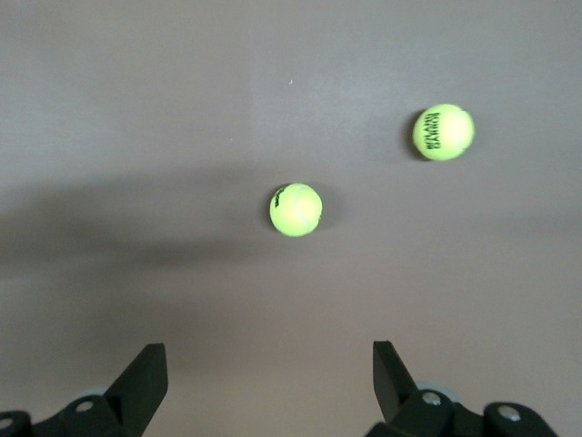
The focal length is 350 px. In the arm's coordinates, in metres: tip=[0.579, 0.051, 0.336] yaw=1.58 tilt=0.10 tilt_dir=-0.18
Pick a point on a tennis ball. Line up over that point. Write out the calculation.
Tennis ball: pixel (443, 132)
Going straight down, the gripper lands at: (286, 220)
Offset right in the picture ≈ 0.187 m
Offset up in the picture ≈ 0.104 m
Picture right, in the arm's axes = (cos(yaw), sin(yaw)) = (cos(1.58), sin(1.58)) = (-0.009, 1.000)
Picture up, in the arm's axes = (-sin(yaw), cos(yaw)) = (-1.000, -0.009)
Move = offset right × picture right + offset up × picture up = 0.187 × (-0.009, 1.000) + 0.104 × (-1.000, -0.009) = (-0.106, 0.186) m
Target = tip + move = (0.579, 0.051) + (-0.106, 0.186) = (0.473, 0.237) m
Distance to move = √((-0.106)² + 0.186²) = 0.214 m
Lined up to begin with (within 0.02 m)? 0.214 ≥ 0.02, so no
